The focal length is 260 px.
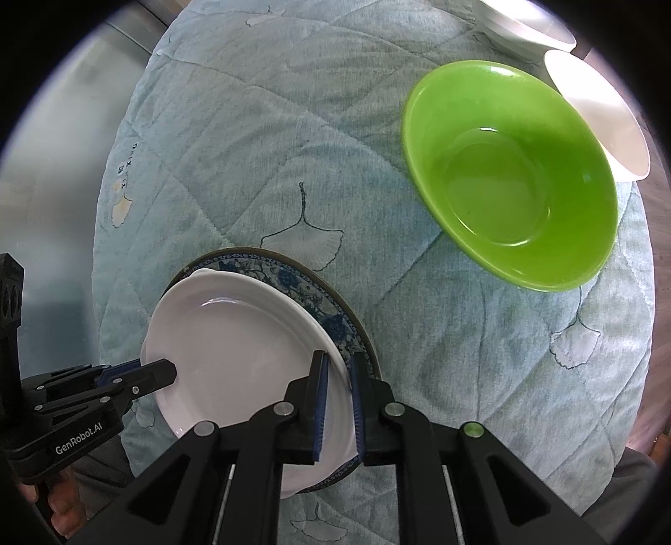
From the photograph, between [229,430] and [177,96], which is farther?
[177,96]

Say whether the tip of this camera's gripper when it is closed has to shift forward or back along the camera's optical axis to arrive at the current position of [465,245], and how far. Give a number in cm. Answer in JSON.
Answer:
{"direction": "back", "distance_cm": 4.4}

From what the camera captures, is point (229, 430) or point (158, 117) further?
point (158, 117)

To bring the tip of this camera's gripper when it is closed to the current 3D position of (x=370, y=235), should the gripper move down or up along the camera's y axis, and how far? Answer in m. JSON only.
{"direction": "up", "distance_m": 0.067}

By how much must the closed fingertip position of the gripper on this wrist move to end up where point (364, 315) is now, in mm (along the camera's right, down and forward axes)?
(14, -22, 14)

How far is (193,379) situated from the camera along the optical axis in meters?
0.142

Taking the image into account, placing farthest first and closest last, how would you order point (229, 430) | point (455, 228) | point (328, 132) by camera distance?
point (328, 132)
point (455, 228)
point (229, 430)

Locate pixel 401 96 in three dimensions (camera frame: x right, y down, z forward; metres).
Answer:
(0.044, -0.133, 0.137)

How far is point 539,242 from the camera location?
0.368 ft

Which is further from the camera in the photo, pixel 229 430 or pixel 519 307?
pixel 519 307

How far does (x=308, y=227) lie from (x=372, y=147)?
6.5cm

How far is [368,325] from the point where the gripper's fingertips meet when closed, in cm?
2.7

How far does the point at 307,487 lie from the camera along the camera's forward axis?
0.435 feet

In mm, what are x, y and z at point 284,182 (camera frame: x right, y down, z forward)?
(-34, -69, 153)

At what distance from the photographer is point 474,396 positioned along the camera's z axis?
0.425 feet

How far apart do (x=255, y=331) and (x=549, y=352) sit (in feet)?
0.586

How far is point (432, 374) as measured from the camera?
13.5 centimetres

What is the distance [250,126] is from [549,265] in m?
0.212

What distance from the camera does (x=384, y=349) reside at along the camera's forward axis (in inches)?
5.54

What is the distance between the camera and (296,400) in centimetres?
8.3

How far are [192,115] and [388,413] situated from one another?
0.270m

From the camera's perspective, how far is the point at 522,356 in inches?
4.85

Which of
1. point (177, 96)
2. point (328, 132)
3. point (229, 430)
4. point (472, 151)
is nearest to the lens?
point (229, 430)

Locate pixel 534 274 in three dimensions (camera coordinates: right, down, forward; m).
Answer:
(0.084, -0.006, 0.087)

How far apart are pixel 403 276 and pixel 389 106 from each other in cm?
11.6

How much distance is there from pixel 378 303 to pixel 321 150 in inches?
4.04

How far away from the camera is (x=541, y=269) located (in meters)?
0.091
